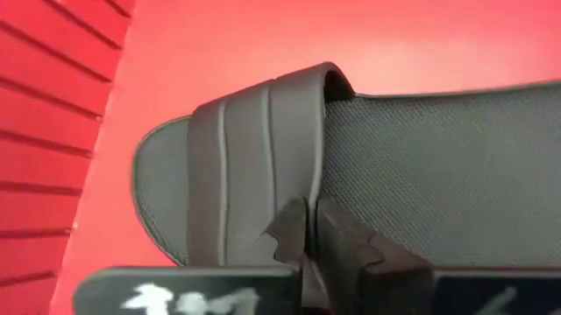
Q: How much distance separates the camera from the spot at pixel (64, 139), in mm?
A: 208 mm
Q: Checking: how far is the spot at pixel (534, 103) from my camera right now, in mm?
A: 126 mm
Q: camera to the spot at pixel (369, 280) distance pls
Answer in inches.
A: 2 in
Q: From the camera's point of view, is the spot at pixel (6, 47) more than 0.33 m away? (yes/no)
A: no
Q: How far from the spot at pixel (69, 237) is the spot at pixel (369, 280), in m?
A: 0.24 m
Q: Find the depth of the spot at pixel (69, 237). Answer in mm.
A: 216 mm
